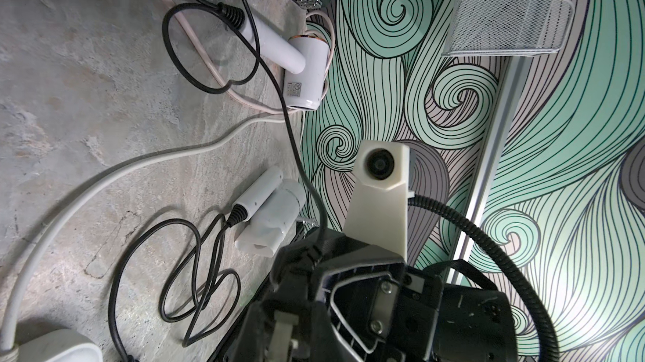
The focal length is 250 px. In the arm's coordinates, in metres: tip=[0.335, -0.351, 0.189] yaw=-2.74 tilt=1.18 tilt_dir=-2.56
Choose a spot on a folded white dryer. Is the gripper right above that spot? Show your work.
Folded white dryer: pixel (271, 215)
Going straight down, the gripper lands at: (286, 311)
Offset right in the picture ≈ 0.257 m (measured in the arm's xy plane; from this camera angle, the point appears left of the landing spot)
Offset up in the picture ≈ -0.106 m (measured in the arm's xy plane; from this camera angle, the point appears above the landing spot)
Picture right, in the arm's axes = (cos(yaw), sin(yaw)) = (cos(-2.74), sin(-2.74)) = (-0.920, -0.391)
Picture up, in the arm's axes = (-sin(yaw), cos(yaw)) = (0.391, -0.920)
Move = offset right × picture right + offset up × picture up = 0.257 × (-0.920, -0.391) + (-0.106) × (0.391, -0.920) = (-0.278, -0.003) m
New position = tip + move = (0.335, -0.351) + (-0.278, -0.003) = (0.057, -0.354) m
Length of the move = √((-0.278)² + (-0.003)²) = 0.278 m
Lined up (within 0.02 m)? 0.278 ≥ 0.02, so no
